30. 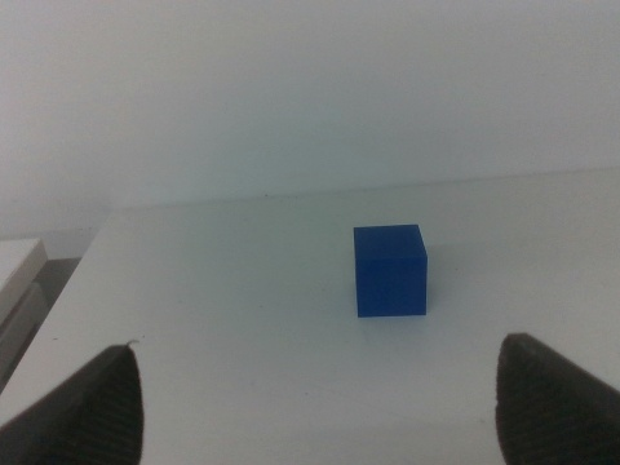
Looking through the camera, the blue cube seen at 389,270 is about 16.0 in away.
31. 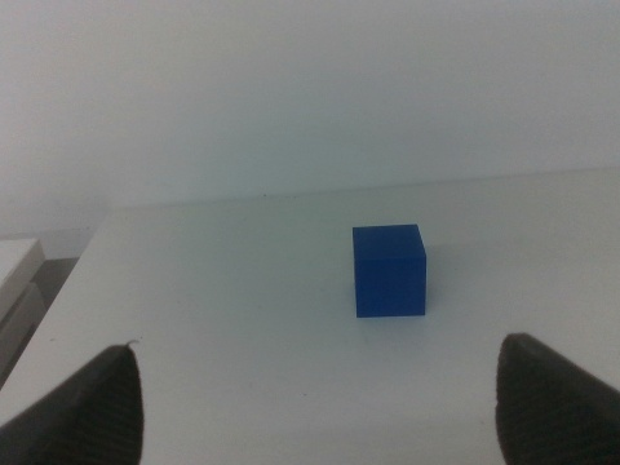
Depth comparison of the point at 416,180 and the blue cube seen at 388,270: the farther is the point at 416,180.
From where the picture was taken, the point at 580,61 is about 22.9 in away.
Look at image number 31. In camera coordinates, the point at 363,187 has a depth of 25.1 in.
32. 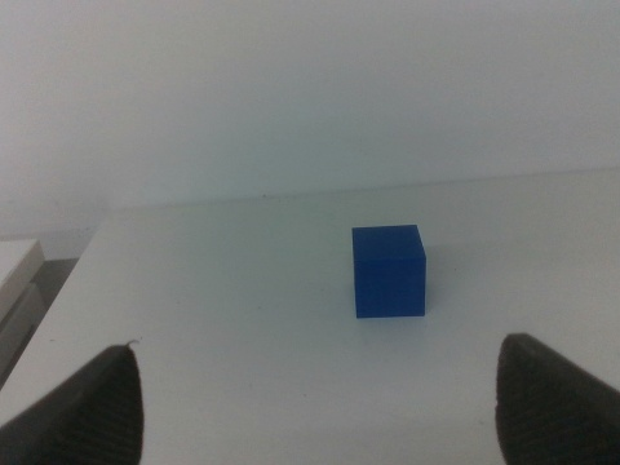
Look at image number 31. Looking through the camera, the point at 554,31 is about 22.3 in away.
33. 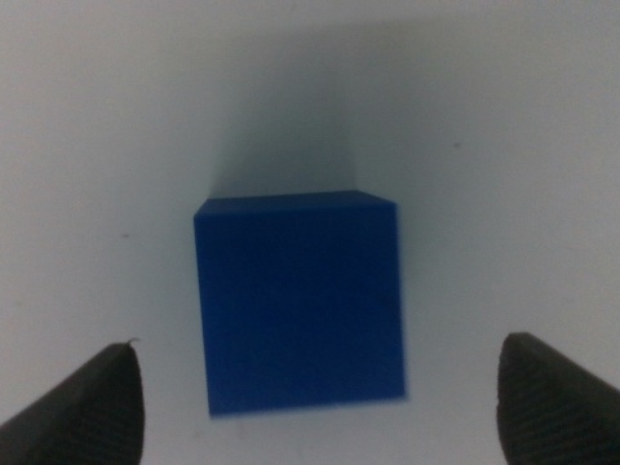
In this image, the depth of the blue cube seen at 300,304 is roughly 5.7 in.
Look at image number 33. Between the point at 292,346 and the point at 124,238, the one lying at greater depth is the point at 124,238.
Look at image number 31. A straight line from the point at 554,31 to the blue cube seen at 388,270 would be 12.9 in long.
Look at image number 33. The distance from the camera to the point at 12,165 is 7.1 in.
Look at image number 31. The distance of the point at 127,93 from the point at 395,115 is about 10.7 in.
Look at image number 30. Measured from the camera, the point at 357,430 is 13.3 in away.
